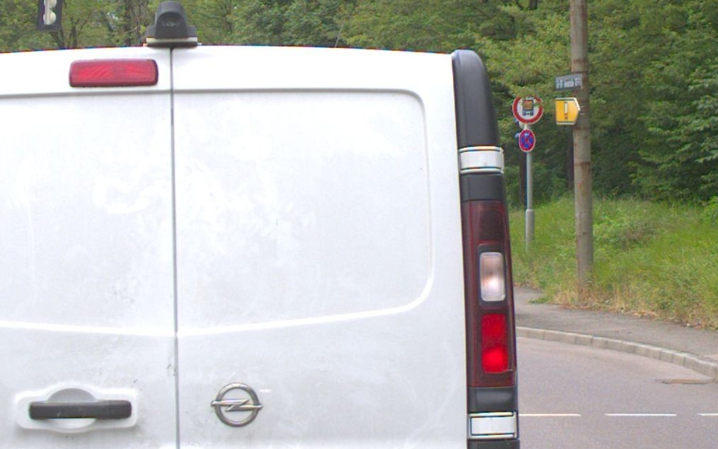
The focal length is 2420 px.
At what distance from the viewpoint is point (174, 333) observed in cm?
607

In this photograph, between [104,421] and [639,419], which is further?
[639,419]

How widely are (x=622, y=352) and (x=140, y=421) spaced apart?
19.2 meters

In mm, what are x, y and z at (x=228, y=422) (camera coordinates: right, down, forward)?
(-325, 491, 6047)

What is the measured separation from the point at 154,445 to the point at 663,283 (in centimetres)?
2502

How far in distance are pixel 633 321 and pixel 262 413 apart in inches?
894

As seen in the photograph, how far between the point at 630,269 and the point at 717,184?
7.62 meters

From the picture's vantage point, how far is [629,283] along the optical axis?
32.3 metres

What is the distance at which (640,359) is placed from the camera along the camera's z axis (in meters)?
23.8

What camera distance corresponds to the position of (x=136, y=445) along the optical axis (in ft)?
19.9

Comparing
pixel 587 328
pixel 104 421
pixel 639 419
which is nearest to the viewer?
pixel 104 421

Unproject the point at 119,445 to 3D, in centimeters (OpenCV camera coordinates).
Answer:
(-60, 55, 604)

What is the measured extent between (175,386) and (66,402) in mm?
276

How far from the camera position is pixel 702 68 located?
39019 millimetres

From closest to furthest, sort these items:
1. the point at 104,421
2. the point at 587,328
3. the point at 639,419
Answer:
the point at 104,421 < the point at 639,419 < the point at 587,328

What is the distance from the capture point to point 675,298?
28.6 meters

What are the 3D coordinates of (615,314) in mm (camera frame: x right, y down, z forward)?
(3187, 1106, 30244)

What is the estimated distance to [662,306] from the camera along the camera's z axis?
29.7 meters

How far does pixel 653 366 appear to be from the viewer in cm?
2279

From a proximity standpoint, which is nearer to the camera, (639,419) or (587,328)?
(639,419)

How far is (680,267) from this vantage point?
28.6m

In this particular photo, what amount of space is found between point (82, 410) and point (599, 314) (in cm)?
2472
